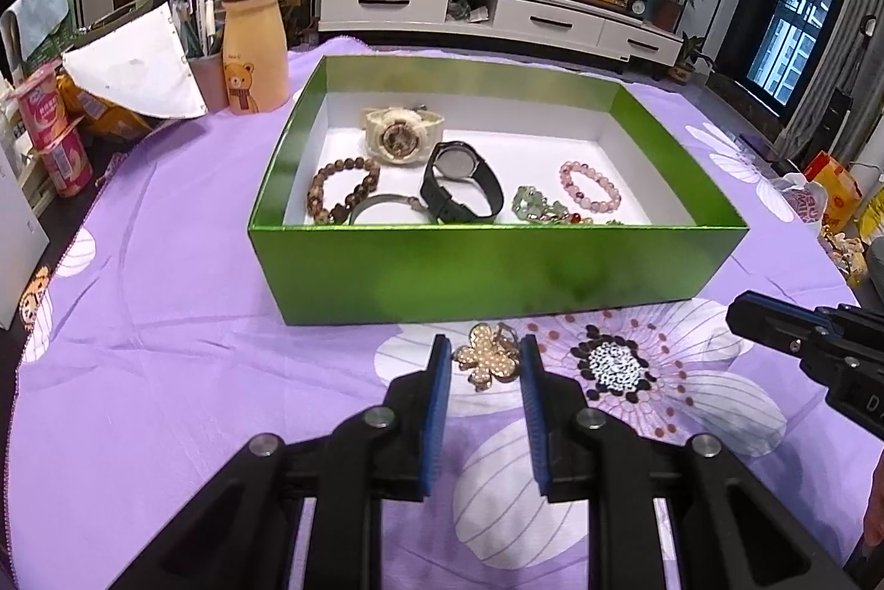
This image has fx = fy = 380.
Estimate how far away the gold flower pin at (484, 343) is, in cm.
12.9
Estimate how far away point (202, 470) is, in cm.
12.1
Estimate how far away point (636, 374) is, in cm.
20.5
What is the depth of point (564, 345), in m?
0.212
